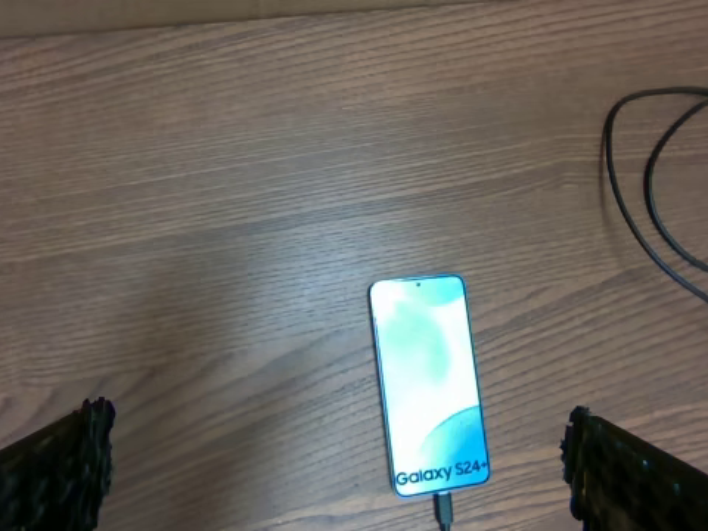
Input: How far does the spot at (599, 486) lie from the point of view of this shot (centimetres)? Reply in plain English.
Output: The spot at (599, 486) appears at a camera distance of 8.8 centimetres.
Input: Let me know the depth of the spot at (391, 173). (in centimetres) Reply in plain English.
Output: The depth of the spot at (391, 173) is 38.4 centimetres.
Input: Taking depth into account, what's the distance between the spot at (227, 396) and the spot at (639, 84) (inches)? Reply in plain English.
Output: The spot at (639, 84) lies at a distance from the spot at (227, 396) of about 17.6 inches.
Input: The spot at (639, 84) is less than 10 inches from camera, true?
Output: no
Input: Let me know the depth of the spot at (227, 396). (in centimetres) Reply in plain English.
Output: The spot at (227, 396) appears at a camera distance of 33.8 centimetres.
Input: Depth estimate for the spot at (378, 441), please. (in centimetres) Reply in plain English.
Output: The z-distance from the camera to the spot at (378, 441) is 35.4 centimetres.
